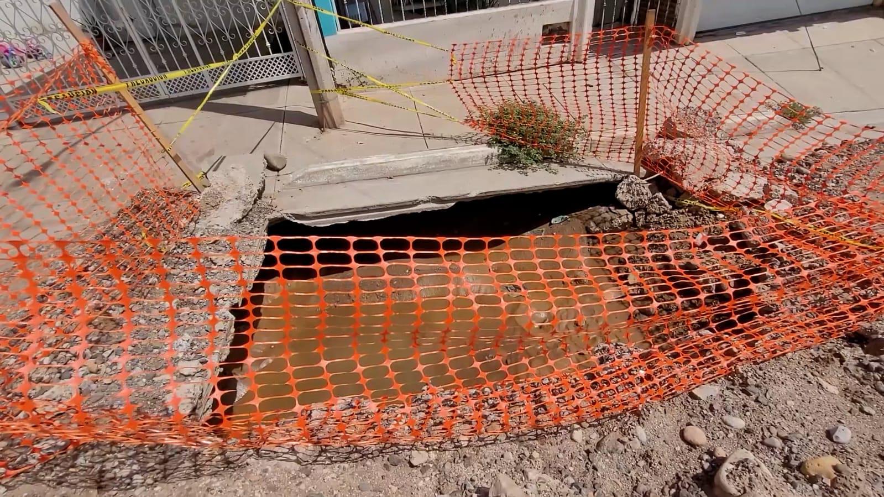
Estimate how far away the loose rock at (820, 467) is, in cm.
248.6
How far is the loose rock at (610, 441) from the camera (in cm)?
284.4
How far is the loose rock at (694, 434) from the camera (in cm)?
279.3
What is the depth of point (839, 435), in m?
2.63
